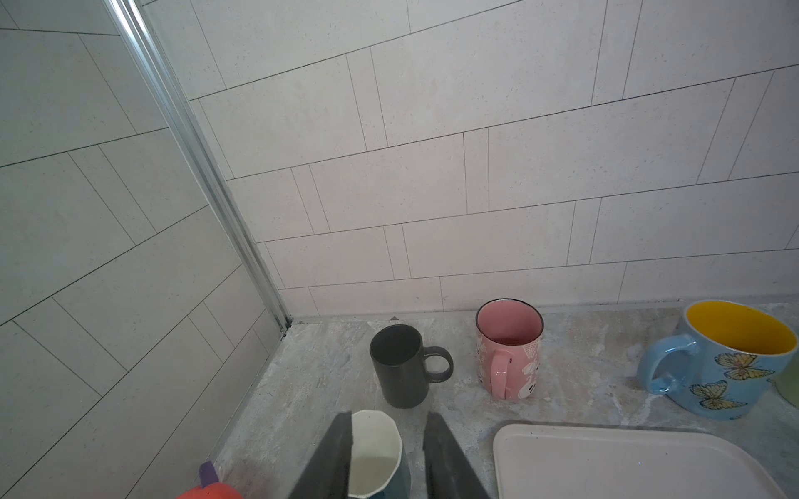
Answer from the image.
fingertip plane to the tray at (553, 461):
0.137 meters.
Euclidean distance to the pink ghost mug at (509, 321) from fingertips:
0.378 meters.
the black mug at (398, 352) L-R distance from jaws:
0.016 meters to the right.
